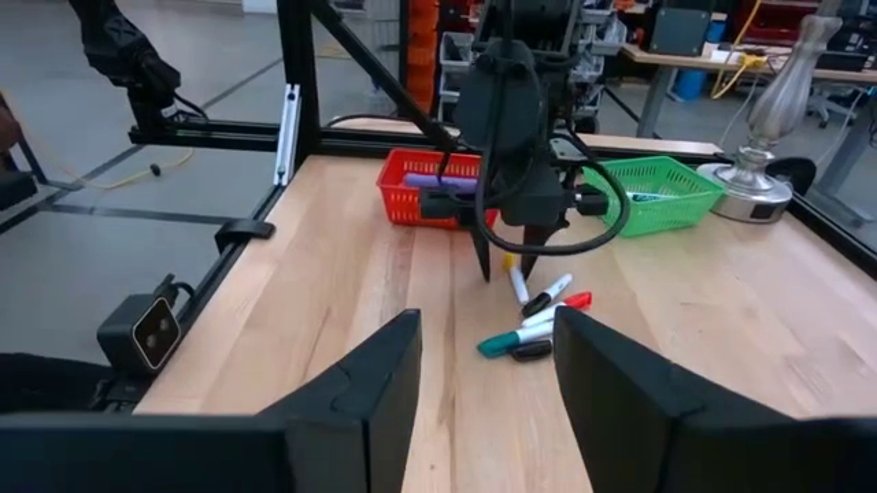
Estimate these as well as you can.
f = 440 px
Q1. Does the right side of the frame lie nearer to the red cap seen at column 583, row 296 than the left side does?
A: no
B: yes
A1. B

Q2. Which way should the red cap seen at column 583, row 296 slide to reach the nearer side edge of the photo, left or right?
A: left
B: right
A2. B

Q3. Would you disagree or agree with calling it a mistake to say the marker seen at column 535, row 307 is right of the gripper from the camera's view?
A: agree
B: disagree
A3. B

